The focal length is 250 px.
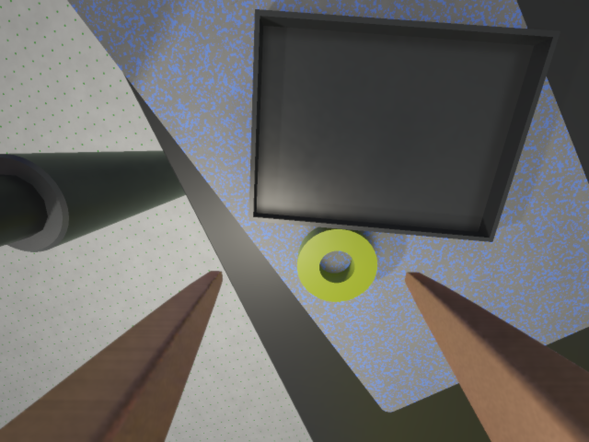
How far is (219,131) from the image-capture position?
0.22 m

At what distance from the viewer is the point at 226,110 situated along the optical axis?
21.1 centimetres

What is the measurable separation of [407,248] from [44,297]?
1.41 m

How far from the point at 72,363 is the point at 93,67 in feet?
3.98

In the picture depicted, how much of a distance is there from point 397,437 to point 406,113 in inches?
14.55

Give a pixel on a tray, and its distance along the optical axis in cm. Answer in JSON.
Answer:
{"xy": [390, 122], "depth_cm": 20.6}

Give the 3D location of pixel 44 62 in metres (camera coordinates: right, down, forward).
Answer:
(-0.776, -0.493, 0.783)

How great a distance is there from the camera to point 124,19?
19.6cm

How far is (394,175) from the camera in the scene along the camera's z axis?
0.714ft

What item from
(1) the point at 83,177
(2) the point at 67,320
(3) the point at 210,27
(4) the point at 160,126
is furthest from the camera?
(2) the point at 67,320

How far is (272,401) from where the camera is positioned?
3.714ft

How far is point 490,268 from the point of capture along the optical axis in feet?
0.79

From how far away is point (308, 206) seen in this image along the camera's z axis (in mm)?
229

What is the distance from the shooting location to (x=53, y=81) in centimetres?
79.7

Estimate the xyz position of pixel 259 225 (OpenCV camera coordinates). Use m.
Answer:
(-0.033, 0.004, 0.239)

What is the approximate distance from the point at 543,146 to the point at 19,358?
1.83 meters

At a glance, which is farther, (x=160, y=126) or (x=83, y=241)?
(x=83, y=241)

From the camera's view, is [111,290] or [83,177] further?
[111,290]
